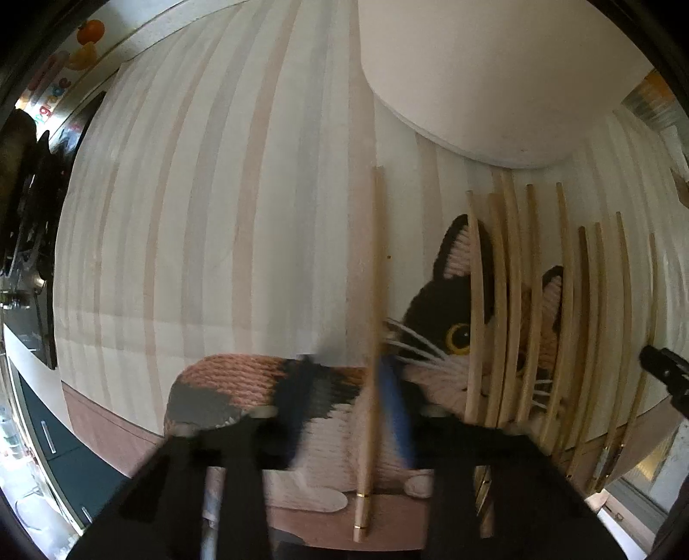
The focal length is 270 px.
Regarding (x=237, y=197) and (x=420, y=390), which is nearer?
(x=420, y=390)

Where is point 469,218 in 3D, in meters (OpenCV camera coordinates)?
(0.065, -0.039, 0.124)

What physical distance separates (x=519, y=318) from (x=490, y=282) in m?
0.03

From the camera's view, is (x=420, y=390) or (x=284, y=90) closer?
(x=420, y=390)

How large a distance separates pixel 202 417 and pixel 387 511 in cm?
13.2

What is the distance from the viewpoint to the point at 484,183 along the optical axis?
0.405 feet

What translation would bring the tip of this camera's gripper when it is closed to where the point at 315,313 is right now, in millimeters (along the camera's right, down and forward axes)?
(-15, -24, 0)

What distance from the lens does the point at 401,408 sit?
7.9 cm

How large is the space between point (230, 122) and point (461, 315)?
0.616 ft

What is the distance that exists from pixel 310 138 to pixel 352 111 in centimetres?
3.1

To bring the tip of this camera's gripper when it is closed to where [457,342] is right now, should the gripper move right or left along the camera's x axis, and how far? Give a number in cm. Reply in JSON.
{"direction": "right", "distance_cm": 5.6}

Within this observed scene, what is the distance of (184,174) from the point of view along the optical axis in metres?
0.14

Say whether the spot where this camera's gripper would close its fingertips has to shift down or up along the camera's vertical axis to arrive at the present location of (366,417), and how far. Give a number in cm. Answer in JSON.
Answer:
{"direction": "down", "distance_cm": 3.0}

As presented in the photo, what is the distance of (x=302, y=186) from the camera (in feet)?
0.43

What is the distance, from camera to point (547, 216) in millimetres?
119

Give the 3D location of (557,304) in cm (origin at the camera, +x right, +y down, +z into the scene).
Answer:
(12.4, 0.7, 11.8)

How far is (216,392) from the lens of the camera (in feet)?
0.44

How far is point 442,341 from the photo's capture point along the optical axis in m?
0.12

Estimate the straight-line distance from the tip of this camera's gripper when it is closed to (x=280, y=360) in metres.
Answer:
0.03

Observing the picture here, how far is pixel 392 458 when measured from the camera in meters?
0.12

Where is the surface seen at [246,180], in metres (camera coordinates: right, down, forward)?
(-0.058, -0.066, 0.136)

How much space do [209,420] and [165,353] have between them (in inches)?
2.04

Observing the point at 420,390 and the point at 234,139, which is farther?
the point at 234,139

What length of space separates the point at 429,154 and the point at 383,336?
102 millimetres

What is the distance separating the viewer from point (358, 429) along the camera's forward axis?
127 mm
